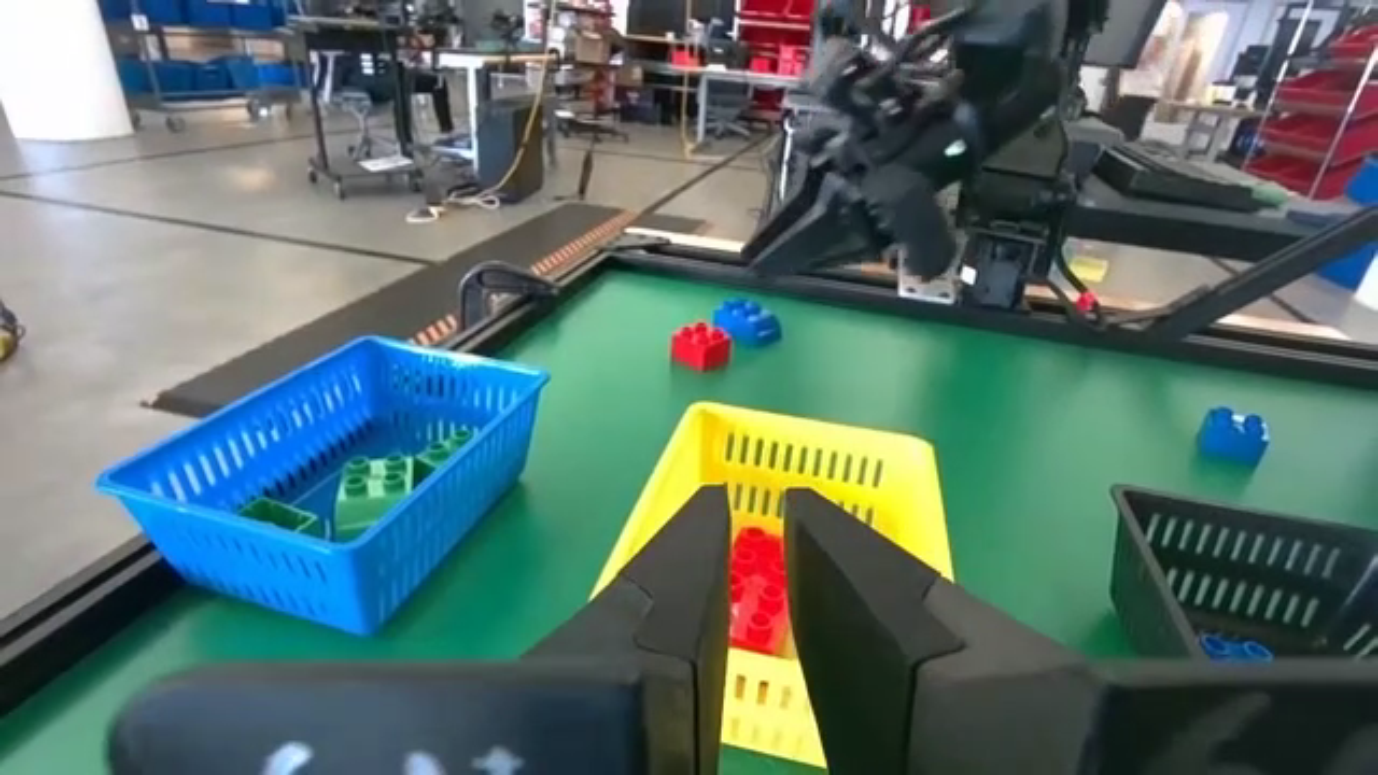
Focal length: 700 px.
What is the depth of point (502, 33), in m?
4.341
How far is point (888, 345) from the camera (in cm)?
57.7
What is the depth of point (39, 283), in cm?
264.9
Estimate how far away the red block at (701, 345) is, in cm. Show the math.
Actual size ≈ 4.3 cm
Edges: (672, 345), (730, 345)
Size in pixels = 730 − 672 = 58 px
Depth = focal length × actual size ÷ size in pixels = 700 × 4.3 ÷ 58 = 51.9 cm
